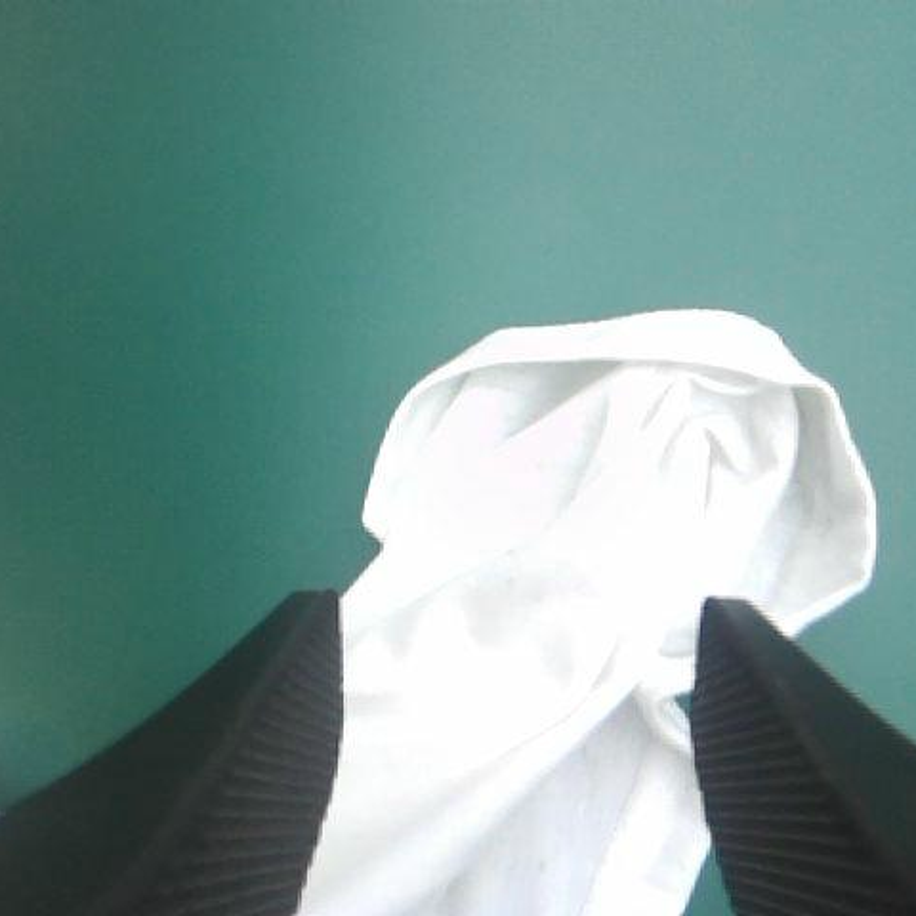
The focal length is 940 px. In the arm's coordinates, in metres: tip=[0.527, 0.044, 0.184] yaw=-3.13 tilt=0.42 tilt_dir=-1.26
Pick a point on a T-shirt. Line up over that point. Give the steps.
T-shirt: at (605, 479)
Where the gripper would land: (565, 571)
Offset right in the image ≈ 0.008 m
Offset up in the image ≈ 0.021 m
Image right, in the arm's axes = (cos(yaw), sin(yaw)) = (cos(-3.13), sin(-3.13)) = (-1.000, -0.012)
Image up, in the arm's axes = (-sin(yaw), cos(yaw)) = (0.012, -1.000)
Move = offset right × image right + offset up × image up = 0.008 × (-1.000, -0.012) + 0.021 × (0.012, -1.000) = (-0.008, -0.021) m
New position = tip + move = (0.527, 0.044) + (-0.008, -0.021) = (0.519, 0.023) m
Distance to move = √((-0.008)² + (-0.021)²) = 0.022 m
Lined up before the move (within 0.02 m)? 0.022 ≥ 0.02, so no
